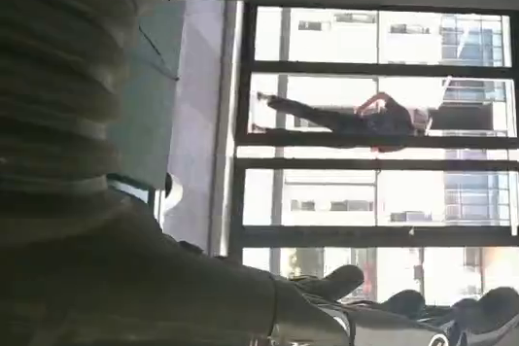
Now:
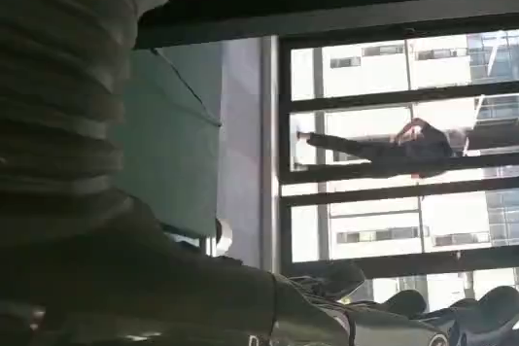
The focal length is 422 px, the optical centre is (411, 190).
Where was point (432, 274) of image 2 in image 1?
[385, 248]
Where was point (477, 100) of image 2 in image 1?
[444, 81]
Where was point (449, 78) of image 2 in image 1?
[419, 55]
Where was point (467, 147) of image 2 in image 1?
[430, 126]
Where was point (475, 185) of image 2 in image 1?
[434, 164]
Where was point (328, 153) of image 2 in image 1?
[288, 117]
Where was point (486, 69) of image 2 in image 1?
[456, 50]
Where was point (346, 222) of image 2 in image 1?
[301, 189]
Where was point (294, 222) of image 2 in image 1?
[248, 184]
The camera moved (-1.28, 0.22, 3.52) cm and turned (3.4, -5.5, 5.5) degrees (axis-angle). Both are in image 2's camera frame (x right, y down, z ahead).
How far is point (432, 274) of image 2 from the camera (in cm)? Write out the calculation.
In image 1: (385, 248)
Lens distortion: small
Without the rotation = (385, 248) rotated by (-3.4, 5.5, -5.5) degrees = (432, 274)
Disparity in x = 432 - 432 = 0 px, too small to triangulate
Estimated depth ≈ 233.9 cm
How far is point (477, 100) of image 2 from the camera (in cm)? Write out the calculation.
In image 1: (444, 81)
Lens distortion: small
Without the rotation = (444, 81) rotated by (-3.4, 5.5, -5.5) degrees = (475, 102)
Disparity in x = 475 - 477 = -2 px, too small to triangulate
Estimated depth ≈ 253.7 cm
